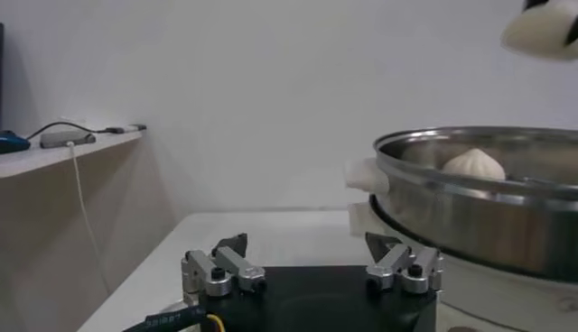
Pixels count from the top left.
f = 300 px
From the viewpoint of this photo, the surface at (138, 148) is 72 centimeters away.
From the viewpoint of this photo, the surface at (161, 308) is 42 centimeters away.
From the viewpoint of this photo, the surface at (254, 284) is 15 centimeters away.
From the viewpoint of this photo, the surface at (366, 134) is 67 centimeters away.
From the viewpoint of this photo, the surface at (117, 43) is 66 centimeters away.
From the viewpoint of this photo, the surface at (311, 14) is 61 centimeters away.
